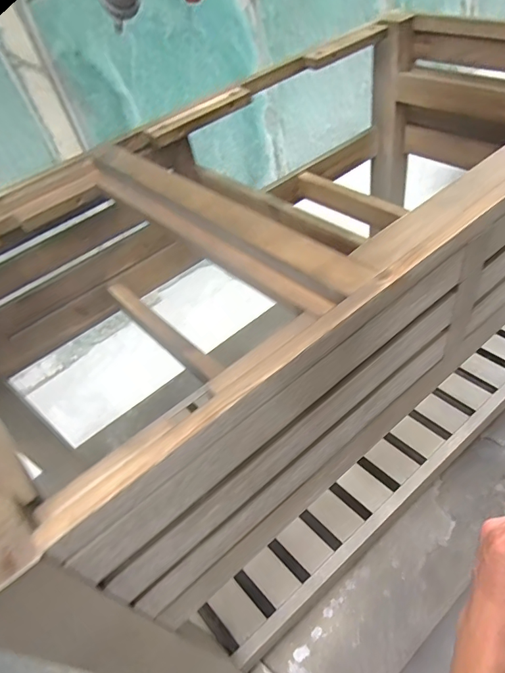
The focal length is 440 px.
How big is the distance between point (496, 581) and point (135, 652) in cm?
38.8

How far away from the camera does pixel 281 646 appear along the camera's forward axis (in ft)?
2.654

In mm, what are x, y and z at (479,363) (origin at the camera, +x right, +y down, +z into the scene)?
(604, 87, 1102)

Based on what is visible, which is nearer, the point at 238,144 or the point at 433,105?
the point at 433,105

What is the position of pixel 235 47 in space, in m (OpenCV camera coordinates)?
(-0.051, -1.237, 2.265)

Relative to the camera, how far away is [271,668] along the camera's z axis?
2.543 feet

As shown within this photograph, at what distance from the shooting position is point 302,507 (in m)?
0.543

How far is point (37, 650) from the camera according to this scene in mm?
326

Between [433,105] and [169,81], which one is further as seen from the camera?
[169,81]

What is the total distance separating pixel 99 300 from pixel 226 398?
64.1cm

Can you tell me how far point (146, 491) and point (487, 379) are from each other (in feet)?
3.291

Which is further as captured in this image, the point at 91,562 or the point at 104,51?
the point at 104,51

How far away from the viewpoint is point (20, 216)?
2.520ft

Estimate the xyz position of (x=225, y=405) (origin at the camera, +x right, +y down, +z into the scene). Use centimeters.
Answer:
(-2.0, 6.4, 36.3)

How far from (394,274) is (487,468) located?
2.802 ft

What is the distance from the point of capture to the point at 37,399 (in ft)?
6.773

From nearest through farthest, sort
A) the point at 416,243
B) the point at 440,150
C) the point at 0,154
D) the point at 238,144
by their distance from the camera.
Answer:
1. the point at 416,243
2. the point at 440,150
3. the point at 0,154
4. the point at 238,144

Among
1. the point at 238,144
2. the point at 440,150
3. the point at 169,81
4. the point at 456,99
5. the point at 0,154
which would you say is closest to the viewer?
the point at 456,99

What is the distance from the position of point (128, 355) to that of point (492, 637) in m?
1.990

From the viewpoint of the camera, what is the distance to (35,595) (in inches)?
12.04

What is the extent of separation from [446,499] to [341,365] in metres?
0.778

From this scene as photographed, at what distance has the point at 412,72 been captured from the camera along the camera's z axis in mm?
1070

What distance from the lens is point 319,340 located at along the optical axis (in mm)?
393
